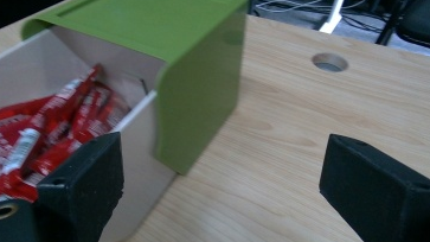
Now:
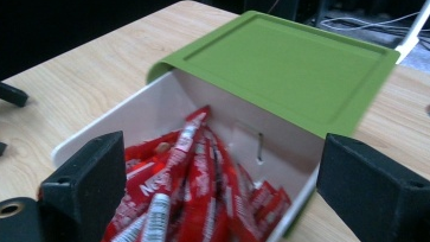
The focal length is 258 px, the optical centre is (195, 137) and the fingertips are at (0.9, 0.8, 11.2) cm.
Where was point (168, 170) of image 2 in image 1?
[42, 112]
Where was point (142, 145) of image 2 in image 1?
[30, 102]
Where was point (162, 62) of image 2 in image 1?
[35, 18]
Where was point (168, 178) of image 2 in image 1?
[40, 118]
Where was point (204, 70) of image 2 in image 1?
[78, 23]
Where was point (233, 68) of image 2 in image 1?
[105, 19]
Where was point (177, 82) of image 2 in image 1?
[60, 41]
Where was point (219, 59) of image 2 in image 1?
[94, 14]
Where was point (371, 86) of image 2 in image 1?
[212, 20]
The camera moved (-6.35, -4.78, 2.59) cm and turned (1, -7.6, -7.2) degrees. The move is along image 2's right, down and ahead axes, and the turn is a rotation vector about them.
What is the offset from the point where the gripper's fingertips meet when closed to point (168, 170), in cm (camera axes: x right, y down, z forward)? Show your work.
Same point in image 1: (42, 112)
Lens distortion: small
With the camera's turn undone = (42, 112) rotated by (-1, 7.6, 7.2) degrees = (89, 102)
Shift in x = 89 − 168 = -79 px
Pixels from centre = 89 − 195 = -106 px
Depth = (focal length × move right − pixels from centre × move ahead) ÷ shift = (258 × (-6.35) − (-106) × 2.59) ÷ (-79) = (-1638.3 − (-274.54)) ÷ (-79) = -1363.76 ÷ (-79) = 17.3 cm
Right of the camera = (x − centre x) × depth ÷ focal length = (168 − 195) × 17.3 ÷ 258 = -1.8 cm
Down from the camera = (y − centre y) × depth ÷ focal length = (170 − 137) × 17.3 ÷ 258 = 2.2 cm
From the fingertips = (right, down, depth) − fingertips = (-1.8, 2.2, 17.3) − (0.9, 0.8, 11.2) = (-2.7, 1.4, 6.1) cm
Between the fingers? no
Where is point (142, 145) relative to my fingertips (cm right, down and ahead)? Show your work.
Same point in image 1: (30, 102)
Lens distortion: small
With the camera's turn undone = (30, 102) rotated by (-1, 7.6, 7.2) degrees = (80, 92)
Shift in x = 80 − 142 = -62 px
Pixels from centre = 80 − 195 = -115 px
Depth = (focal length × move right − pixels from centre × move ahead) ÷ shift = (258 × (-6.35) − (-115) × 2.59) ÷ (-62) = (-1638.3 − (-297.85)) ÷ (-62) = -1340.45 ÷ (-62) = 21.6 cm
Right of the camera = (x − centre x) × depth ÷ focal length = (142 − 195) × 21.6 ÷ 258 = -4.4 cm
Down from the camera = (y − centre y) × depth ÷ focal length = (145 − 137) × 21.6 ÷ 258 = 0.7 cm
From the fingertips = (right, down, depth) − fingertips = (-4.4, 0.7, 21.6) − (0.9, 0.8, 11.2) = (-5.3, -0.1, 10.4) cm
Between the fingers? no
